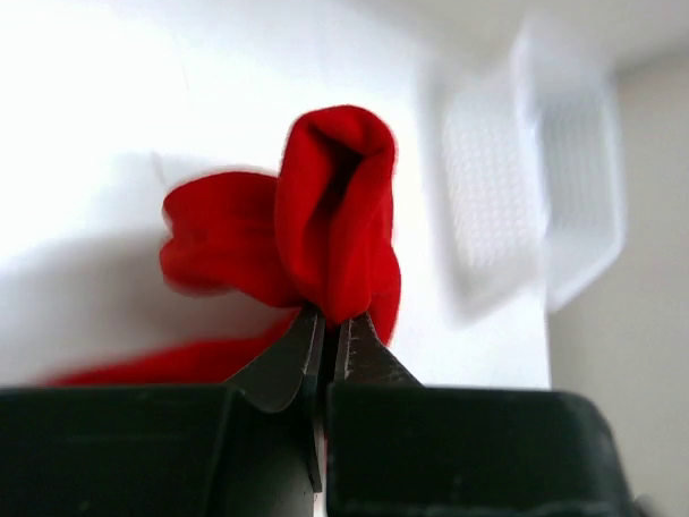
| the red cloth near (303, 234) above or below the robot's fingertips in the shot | above |
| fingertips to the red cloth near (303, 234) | 1.4 in |
